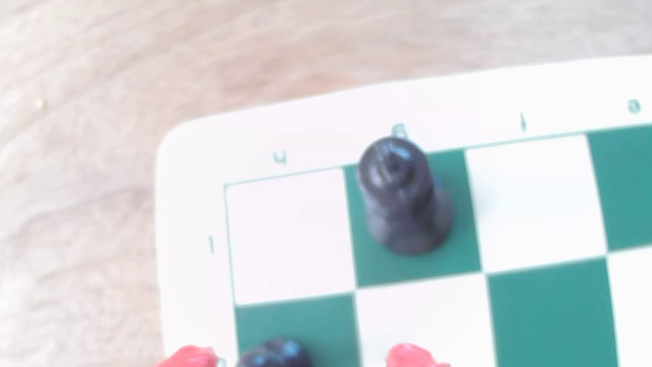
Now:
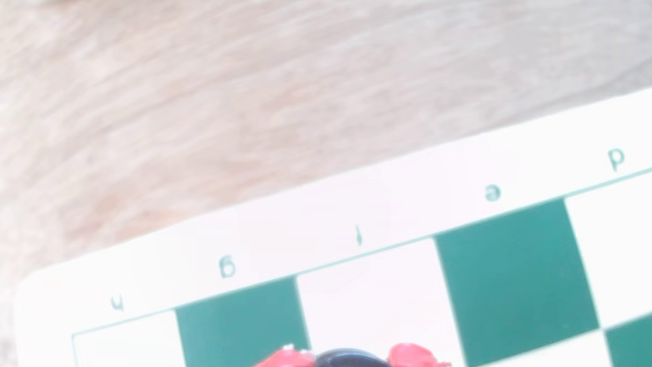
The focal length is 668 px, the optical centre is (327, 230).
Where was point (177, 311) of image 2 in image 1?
[345, 169]
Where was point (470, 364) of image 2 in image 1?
[610, 247]
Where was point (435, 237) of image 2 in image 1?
[586, 134]
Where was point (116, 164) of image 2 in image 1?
[286, 29]
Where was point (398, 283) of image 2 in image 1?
[553, 168]
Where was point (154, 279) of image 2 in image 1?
[322, 138]
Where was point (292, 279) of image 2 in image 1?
[461, 151]
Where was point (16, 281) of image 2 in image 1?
[160, 131]
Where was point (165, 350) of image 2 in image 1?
[326, 205]
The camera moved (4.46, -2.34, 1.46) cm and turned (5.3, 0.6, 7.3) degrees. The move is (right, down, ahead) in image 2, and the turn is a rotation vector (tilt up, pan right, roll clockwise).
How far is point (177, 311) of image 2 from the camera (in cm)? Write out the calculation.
Same point in image 1: (345, 169)
Lens distortion: small
Without the rotation = (345, 169) rotated by (-5.3, -0.6, -7.3) degrees = (334, 229)
Parallax in x = 334 - 177 = 157 px
Pixels from centre = 334 - 327 = 7 px
Depth = (focal length · move right - pixels from centre · move ahead) / parallax = (668 · 4.46 - 7 · 1.46) / 157 = (2979.28 - 10.22) / 157 = 2969.06 / 157 = 18.9 cm
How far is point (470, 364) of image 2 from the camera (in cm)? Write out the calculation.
Same point in image 1: (610, 247)
Lens distortion: too large to triangulate
Estimated depth ≈ 16.4 cm
